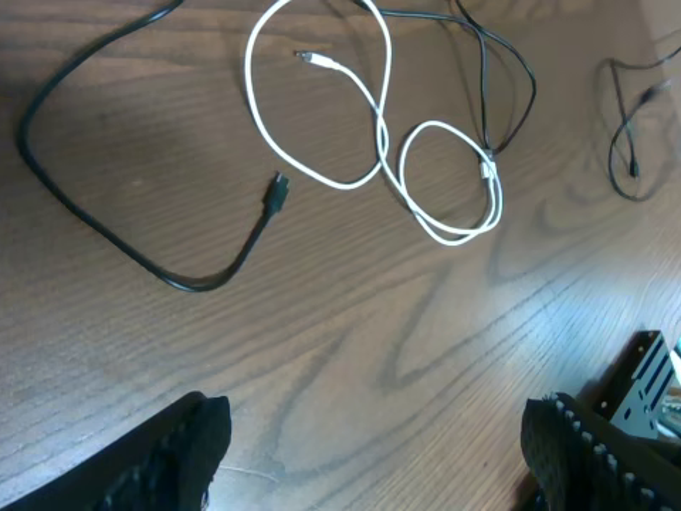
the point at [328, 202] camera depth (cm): 30.6
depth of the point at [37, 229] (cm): 21.7
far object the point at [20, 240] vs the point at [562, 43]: point at [562, 43]
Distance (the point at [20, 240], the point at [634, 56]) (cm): 78.1
